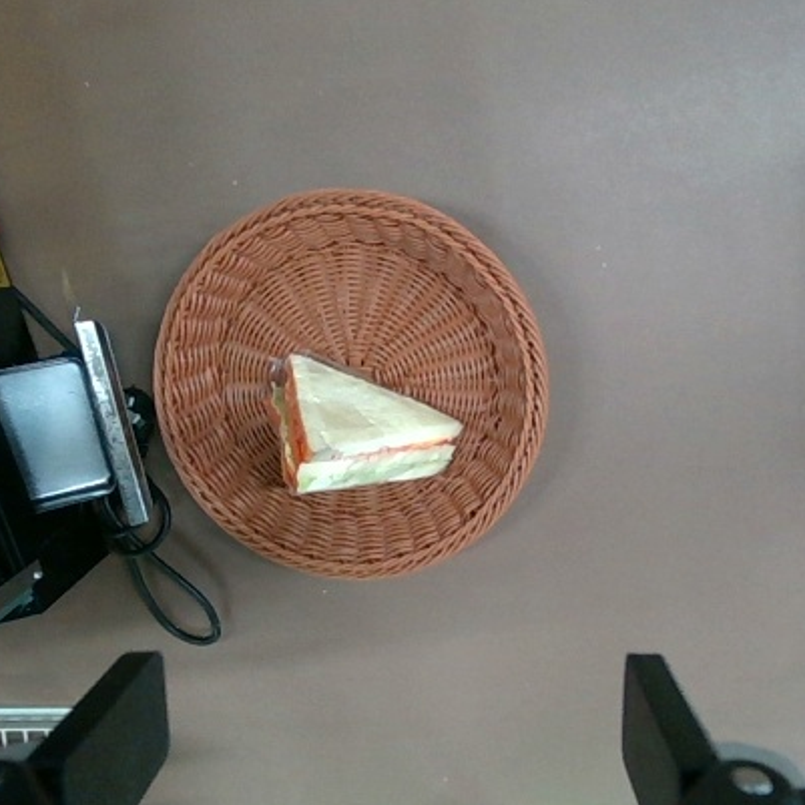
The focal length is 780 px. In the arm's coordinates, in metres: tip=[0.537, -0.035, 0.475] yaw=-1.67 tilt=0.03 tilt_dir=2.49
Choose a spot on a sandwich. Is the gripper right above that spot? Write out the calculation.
Sandwich: at (360, 430)
Going straight down, the gripper lands at: (447, 374)
Offset right in the image ≈ -0.059 m
Offset up in the image ≈ -0.027 m
Image right, in the arm's axes = (cos(yaw), sin(yaw)) = (cos(-1.67), sin(-1.67)) = (-0.099, -0.995)
Image up, in the arm's axes = (-sin(yaw), cos(yaw)) = (0.995, -0.099)
Move = offset right × image right + offset up × image up = -0.059 × (-0.099, -0.995) + (-0.027) × (0.995, -0.099) = (-0.021, 0.061) m
New position = tip + move = (0.537, -0.035) + (-0.021, 0.061) = (0.516, 0.026) m
Length of the move = √((-0.021)² + 0.061²) = 0.065 m
Lined up (within 0.02 m)? 0.065 ≥ 0.02, so no
